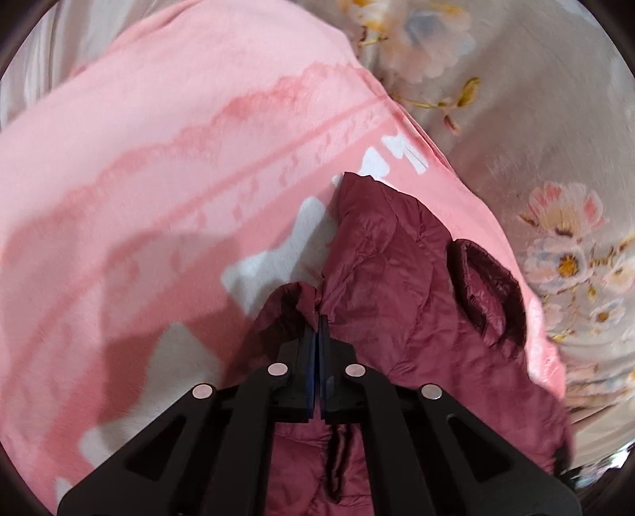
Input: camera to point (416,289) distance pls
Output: Approx. 7.1 inches.
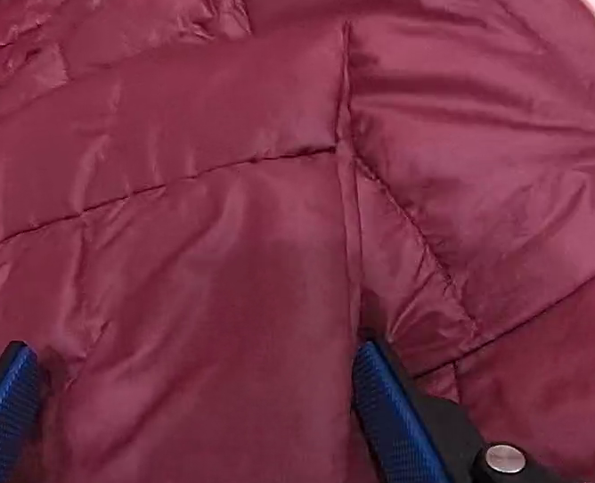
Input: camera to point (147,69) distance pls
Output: Approx. 5.5 inches.
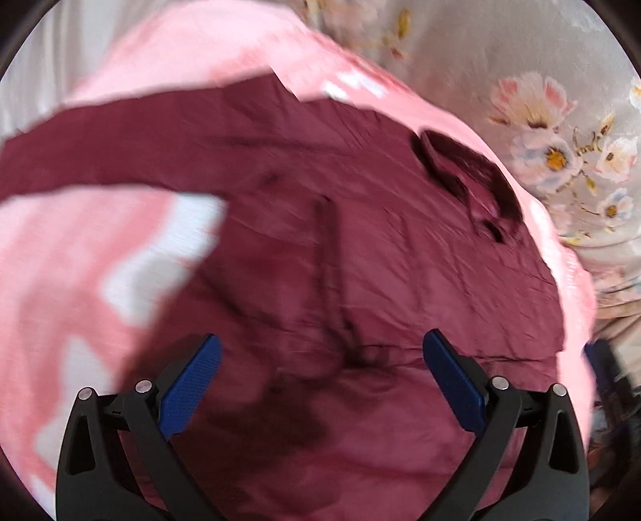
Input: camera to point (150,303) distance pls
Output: Approx. 5.1 inches.
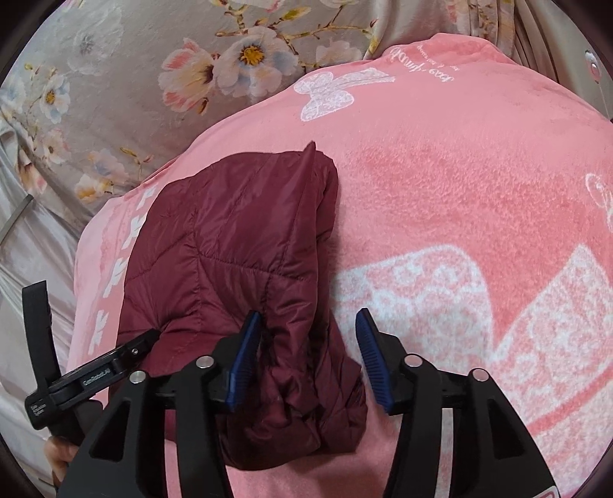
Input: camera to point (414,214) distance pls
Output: Approx. 6.7 inches.
